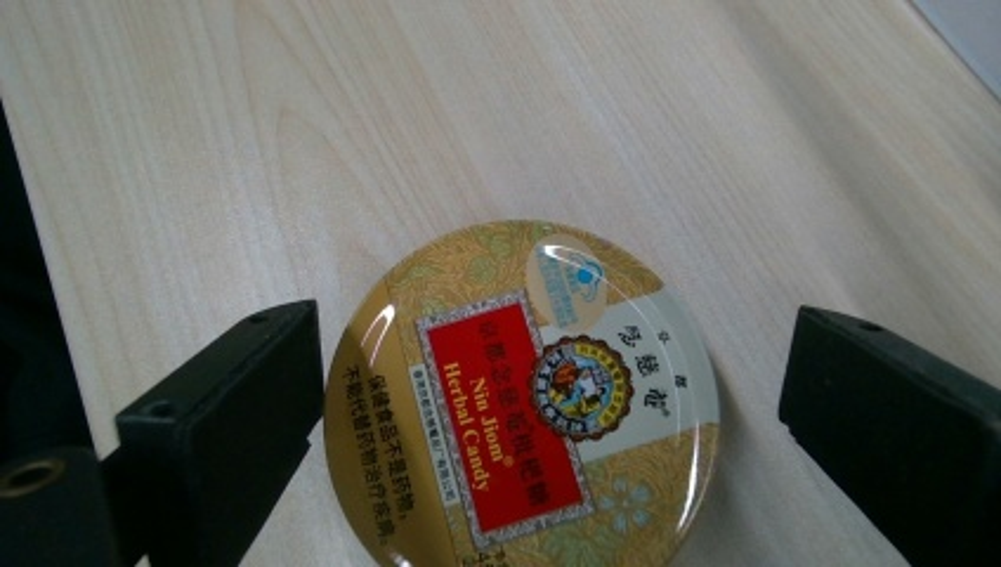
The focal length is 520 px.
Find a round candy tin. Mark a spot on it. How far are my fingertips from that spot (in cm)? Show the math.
Where the fingertips would meet: pixel (540, 313), depth ≈ 11.2 cm
Round candy tin: pixel (522, 409), depth ≈ 8.9 cm
Ahead = object depth - fingertip depth = 8.9 - 11.2 = -2.3 cm
Right of the fingertips ≈ -0.5 cm
Down from the fingertips ≈ 1.5 cm
Total distance = √(ahead² + right² + down²) = √((-2.3)² + (-0.5)² + 1.5²) = 2.8 cm
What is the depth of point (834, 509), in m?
0.105
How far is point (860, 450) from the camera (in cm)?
7.3
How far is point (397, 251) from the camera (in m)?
0.123
